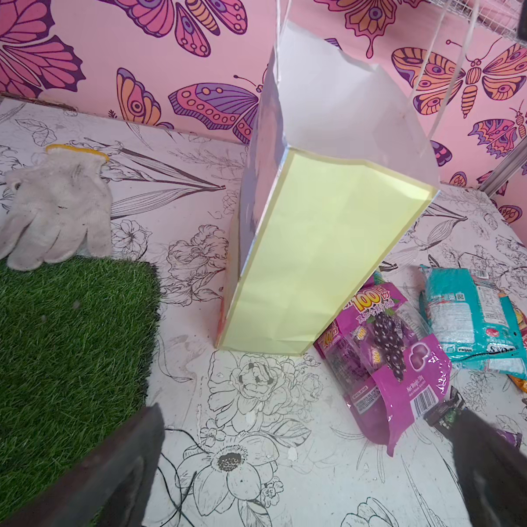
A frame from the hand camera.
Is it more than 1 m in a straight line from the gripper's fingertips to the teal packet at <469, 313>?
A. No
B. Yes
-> A
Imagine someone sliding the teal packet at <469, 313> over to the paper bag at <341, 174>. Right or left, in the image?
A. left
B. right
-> A
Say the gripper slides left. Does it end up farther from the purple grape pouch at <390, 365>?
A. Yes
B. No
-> A
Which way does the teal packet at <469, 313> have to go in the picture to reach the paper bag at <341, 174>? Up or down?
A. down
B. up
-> B
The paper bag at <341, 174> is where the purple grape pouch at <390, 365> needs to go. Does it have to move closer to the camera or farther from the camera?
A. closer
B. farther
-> A
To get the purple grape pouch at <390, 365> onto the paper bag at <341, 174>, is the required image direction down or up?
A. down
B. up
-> B
